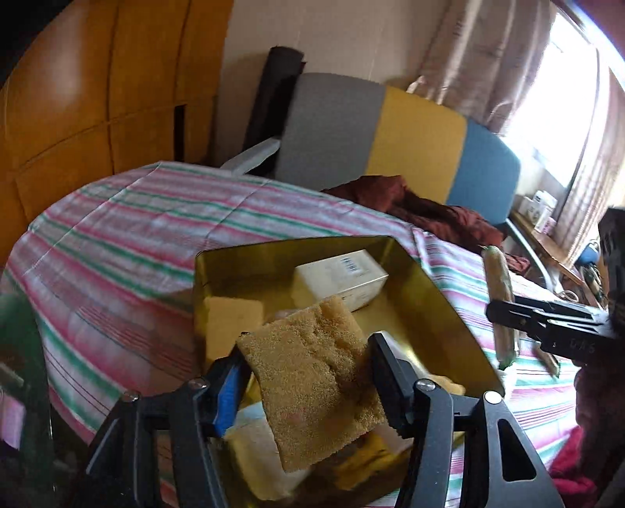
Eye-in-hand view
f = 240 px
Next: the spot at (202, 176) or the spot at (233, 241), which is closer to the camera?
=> The spot at (233, 241) is nearer the lens.
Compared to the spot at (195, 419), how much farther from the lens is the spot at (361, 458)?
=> Approximately 0.073 meters.
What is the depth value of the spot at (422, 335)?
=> Approximately 0.281 meters.
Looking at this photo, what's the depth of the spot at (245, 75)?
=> I'd estimate 0.921 meters.
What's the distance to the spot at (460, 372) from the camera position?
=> About 0.237 meters.
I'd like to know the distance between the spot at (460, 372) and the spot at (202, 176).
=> About 0.634 meters apart.
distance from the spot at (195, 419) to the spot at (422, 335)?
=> Around 0.290 meters.
